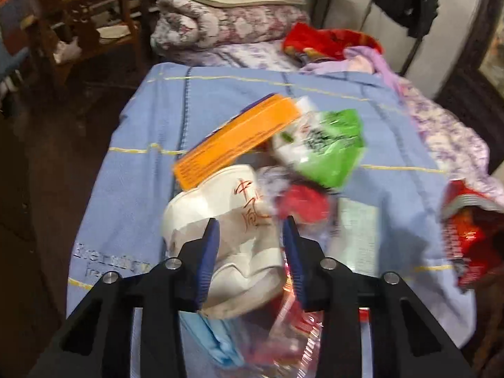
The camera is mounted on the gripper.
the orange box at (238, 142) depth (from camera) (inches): 6
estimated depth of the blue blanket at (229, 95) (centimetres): 29
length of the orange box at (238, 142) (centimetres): 11
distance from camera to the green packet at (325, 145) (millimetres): 171
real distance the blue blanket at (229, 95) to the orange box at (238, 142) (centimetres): 16
